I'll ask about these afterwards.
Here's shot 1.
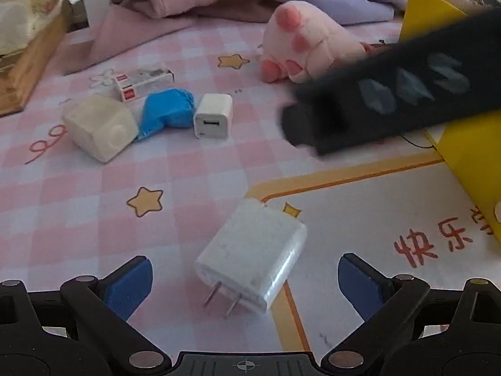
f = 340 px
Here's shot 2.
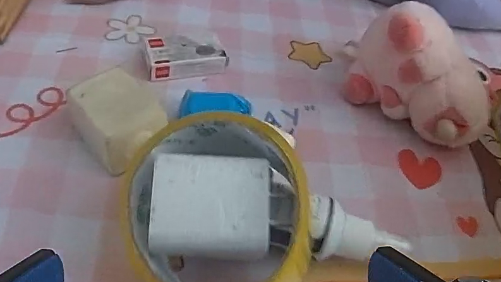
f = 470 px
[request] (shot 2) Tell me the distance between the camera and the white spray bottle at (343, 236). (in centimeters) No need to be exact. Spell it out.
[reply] Twenty-three centimetres
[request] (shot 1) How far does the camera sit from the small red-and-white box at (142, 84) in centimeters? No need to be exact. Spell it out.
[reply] Thirty centimetres
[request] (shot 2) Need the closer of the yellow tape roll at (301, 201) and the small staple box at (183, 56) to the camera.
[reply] The yellow tape roll
